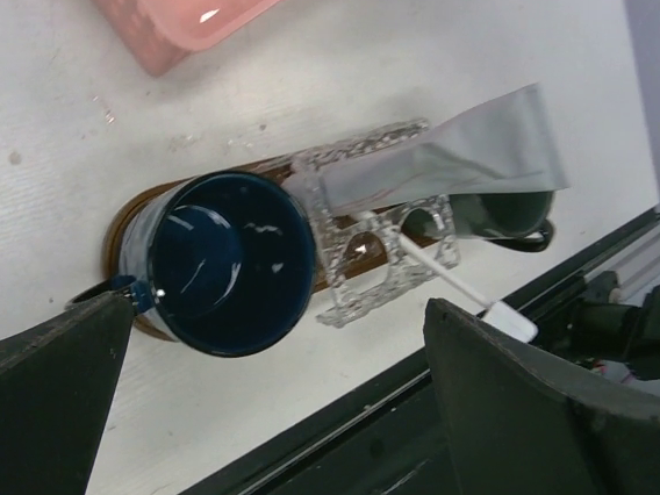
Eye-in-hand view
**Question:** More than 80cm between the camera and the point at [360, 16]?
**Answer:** No.

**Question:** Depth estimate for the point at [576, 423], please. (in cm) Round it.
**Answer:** 7cm.

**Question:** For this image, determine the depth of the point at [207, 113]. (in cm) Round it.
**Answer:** 35cm.

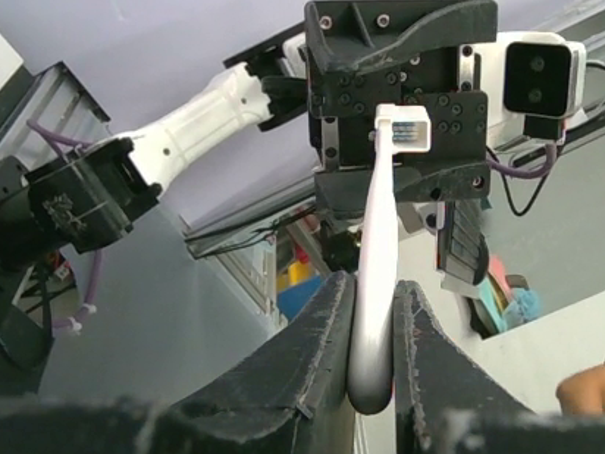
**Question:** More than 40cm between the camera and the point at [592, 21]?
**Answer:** Yes.

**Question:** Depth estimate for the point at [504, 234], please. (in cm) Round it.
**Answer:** 320cm.

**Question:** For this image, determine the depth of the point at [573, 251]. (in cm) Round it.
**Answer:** 293cm.

